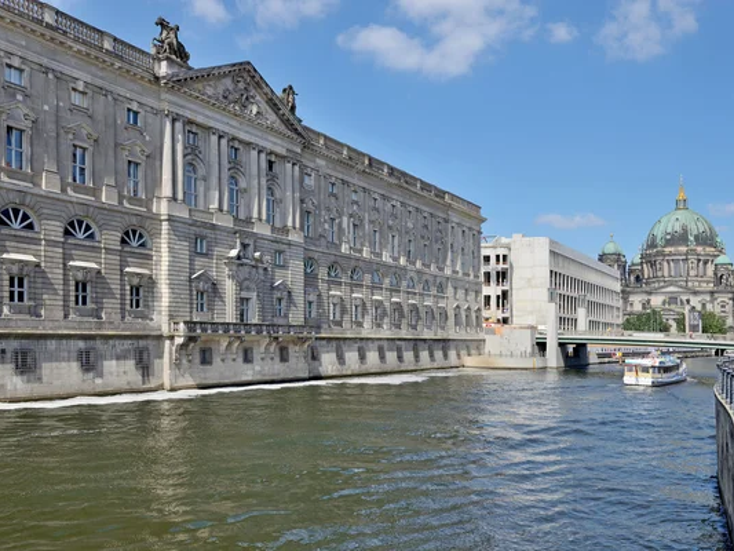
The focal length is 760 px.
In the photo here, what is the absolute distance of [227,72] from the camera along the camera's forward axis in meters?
60.0

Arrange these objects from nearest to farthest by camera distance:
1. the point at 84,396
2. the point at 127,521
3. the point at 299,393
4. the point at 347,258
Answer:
the point at 127,521 < the point at 84,396 < the point at 299,393 < the point at 347,258

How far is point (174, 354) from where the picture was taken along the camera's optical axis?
174 ft

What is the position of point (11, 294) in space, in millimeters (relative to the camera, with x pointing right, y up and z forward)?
(-20046, -1049, 42893)

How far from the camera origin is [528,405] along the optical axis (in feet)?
169

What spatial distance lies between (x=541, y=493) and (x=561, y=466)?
526 cm

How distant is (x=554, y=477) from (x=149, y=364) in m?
32.4

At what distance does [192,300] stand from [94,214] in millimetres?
10328

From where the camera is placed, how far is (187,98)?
56293 millimetres

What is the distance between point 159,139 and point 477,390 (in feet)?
104

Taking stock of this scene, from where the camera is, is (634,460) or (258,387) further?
(258,387)

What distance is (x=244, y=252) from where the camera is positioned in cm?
6148

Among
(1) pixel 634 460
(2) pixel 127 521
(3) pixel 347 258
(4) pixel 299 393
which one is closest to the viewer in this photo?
(2) pixel 127 521

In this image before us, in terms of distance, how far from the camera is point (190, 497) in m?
22.4

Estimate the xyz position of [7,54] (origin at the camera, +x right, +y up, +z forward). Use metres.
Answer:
(-20.60, 12.67, 43.58)

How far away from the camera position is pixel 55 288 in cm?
4520

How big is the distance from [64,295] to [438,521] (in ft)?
107

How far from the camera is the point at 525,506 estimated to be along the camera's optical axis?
907 inches

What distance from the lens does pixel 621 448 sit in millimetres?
34458

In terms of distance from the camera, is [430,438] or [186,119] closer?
[430,438]

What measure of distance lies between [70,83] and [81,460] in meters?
28.8

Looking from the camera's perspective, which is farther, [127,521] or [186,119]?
[186,119]

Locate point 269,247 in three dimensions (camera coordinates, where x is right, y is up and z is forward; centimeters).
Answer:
(-835, 241, 6488)
